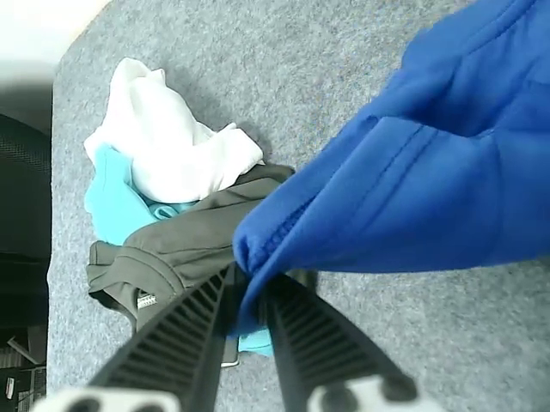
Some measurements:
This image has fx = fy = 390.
Q1. How far from the camera would you say the surface at x=1, y=59 is?
A1. Its depth is about 22.4 in.

Q2. Please give distance of the surface at x=93, y=335 from the surface at x=418, y=17.
A2. 15.5 in

Q3. Does the gap between the lens and the surface at x=281, y=49 exceed 20 in?
A3. Nope

Q4. Say the depth of the surface at x=418, y=15.
A4. 9.2 in or so.

Q5. Which has the lower depth value, the surface at x=103, y=218 or the surface at x=411, y=23?
A5. The nearer one is the surface at x=411, y=23.

Q6. How far would I have to move to get from the surface at x=418, y=15 to the surface at x=281, y=49 in a straight line?
A6. About 4.0 in.

Q7. what is distance between the surface at x=1, y=59 and the surface at x=411, y=23
A7. 23.5 in or so.

